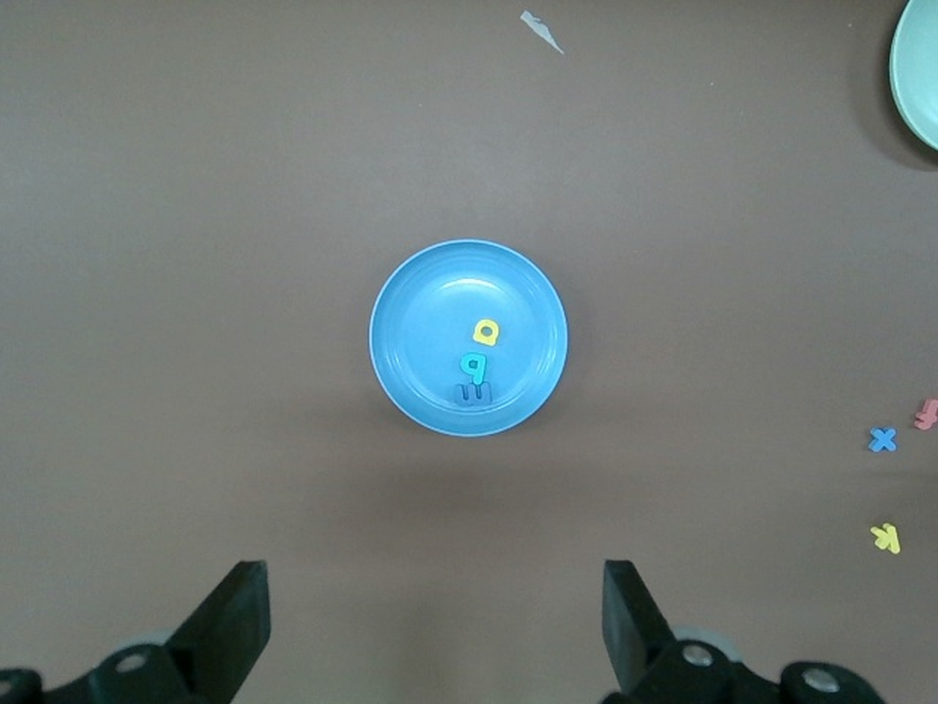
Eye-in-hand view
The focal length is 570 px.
I want to know how far the blue plate near (466, 374) is from the camera. No need to be exact. Tell me briefly.
Relative to the camera, the blue plate near (466, 374) sits at a depth of 59 centimetres.

34 centimetres wide hole, the blue plate near (466, 374) pass or not
(yes/no)
yes

